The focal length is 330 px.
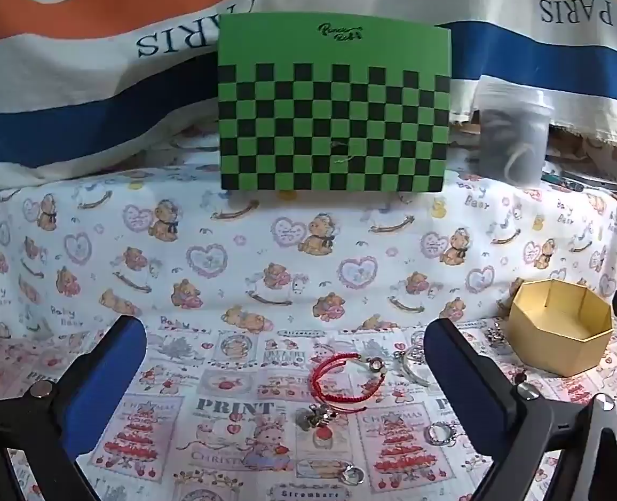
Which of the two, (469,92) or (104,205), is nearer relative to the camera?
(104,205)

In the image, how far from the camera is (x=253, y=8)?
23.4 centimetres

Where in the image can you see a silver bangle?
(413, 356)

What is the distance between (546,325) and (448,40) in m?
0.301

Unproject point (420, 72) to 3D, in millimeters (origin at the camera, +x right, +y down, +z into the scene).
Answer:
(84, -126, 203)

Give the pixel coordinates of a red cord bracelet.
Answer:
(341,383)

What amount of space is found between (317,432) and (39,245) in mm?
307

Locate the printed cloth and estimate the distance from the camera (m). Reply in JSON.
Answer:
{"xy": [189, 455], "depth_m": 0.163}

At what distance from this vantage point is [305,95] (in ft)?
0.674

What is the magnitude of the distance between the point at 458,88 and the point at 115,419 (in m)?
0.412

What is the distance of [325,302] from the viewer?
0.296 meters

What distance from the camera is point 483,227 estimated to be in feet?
0.919

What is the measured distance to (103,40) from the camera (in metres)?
0.202

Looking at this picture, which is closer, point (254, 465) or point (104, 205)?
point (254, 465)

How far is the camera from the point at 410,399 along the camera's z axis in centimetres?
22.1

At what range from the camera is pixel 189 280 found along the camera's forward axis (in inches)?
10.93

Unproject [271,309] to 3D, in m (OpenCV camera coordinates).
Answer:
(-0.033, 0.054, 0.294)

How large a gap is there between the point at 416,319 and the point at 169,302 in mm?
240

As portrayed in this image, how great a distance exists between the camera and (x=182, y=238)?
263 millimetres
